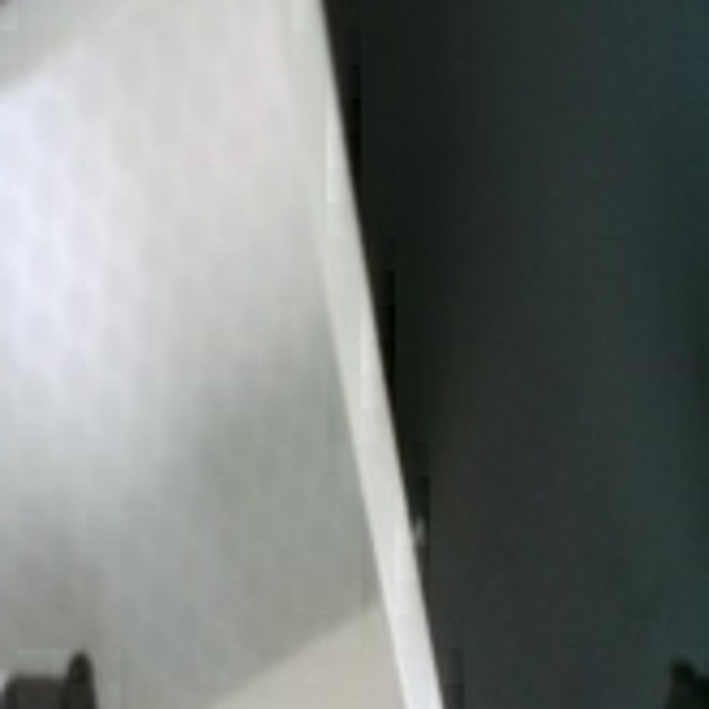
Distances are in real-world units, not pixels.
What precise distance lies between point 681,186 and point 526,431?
38 mm

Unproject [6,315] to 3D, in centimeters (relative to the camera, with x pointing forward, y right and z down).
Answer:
(11.2, -5.8, -0.4)

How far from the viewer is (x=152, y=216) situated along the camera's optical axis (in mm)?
113

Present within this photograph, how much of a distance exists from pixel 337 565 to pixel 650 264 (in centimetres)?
6.9

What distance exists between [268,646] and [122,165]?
6.0 cm

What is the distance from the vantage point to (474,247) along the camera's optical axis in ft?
0.415

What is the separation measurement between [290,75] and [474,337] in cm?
4.5

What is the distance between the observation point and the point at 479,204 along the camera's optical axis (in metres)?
0.125

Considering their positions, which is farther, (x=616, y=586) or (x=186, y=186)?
(x=616, y=586)

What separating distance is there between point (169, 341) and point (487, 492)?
0.214 ft

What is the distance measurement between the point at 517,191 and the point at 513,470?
3.3 centimetres

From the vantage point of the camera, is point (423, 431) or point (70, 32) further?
point (423, 431)

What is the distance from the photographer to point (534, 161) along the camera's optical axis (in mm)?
125

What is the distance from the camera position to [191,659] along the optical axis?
13.3 cm

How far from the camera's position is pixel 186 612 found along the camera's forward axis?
0.427 feet

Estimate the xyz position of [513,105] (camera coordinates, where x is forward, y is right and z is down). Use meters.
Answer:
(0.122, 0.028, -0.025)

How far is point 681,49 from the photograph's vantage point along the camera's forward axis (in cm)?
12.4

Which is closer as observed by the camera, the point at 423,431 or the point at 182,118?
the point at 182,118

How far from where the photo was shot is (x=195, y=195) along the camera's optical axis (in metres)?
0.113

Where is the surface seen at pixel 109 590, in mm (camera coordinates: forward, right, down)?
(127, -46, 25)

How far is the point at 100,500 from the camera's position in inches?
4.83
